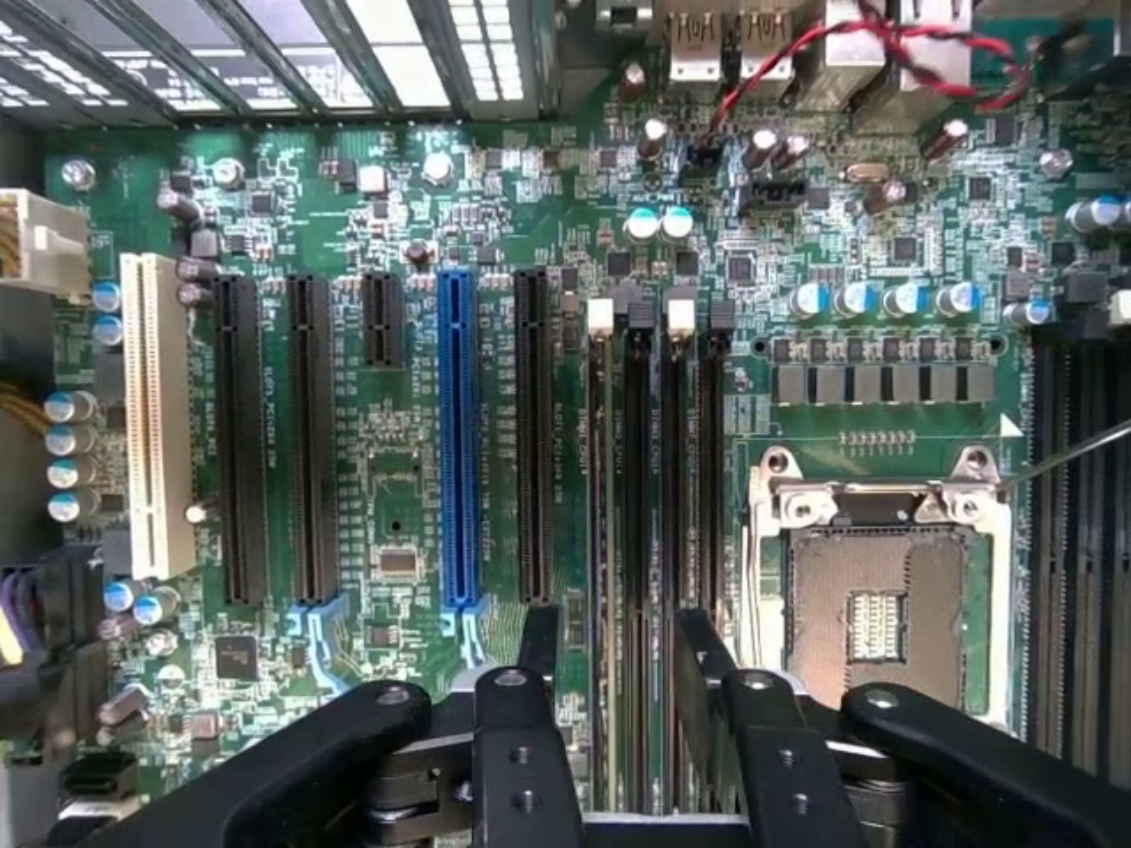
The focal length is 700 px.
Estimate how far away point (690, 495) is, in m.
0.192
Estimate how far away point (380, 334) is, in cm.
18.6
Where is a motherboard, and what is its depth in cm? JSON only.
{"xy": [407, 384], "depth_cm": 19.5}
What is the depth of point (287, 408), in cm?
19.4
